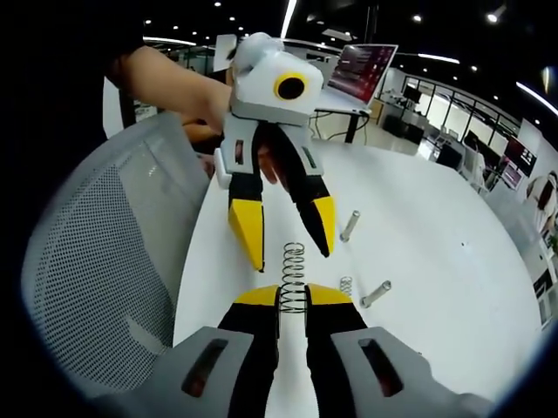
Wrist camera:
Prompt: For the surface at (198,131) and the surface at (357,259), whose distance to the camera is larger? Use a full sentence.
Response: Of the surface at (198,131) and the surface at (357,259), the one sitting further away is the surface at (198,131).

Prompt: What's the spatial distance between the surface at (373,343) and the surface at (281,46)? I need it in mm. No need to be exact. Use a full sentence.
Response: Going straight from the surface at (373,343) to the surface at (281,46) covers 219 mm.

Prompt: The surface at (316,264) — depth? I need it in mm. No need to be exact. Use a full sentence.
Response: The surface at (316,264) lies at roughly 245 mm from the camera.

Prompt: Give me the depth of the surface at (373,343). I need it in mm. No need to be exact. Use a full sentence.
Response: The estimated depth of the surface at (373,343) from the camera is 47 mm.

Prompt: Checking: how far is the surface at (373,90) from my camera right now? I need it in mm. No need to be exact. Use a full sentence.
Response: The distance from the camera to the surface at (373,90) is 407 mm.

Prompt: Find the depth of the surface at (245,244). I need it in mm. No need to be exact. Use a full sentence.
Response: Looking through the camera, the surface at (245,244) is about 117 mm away.

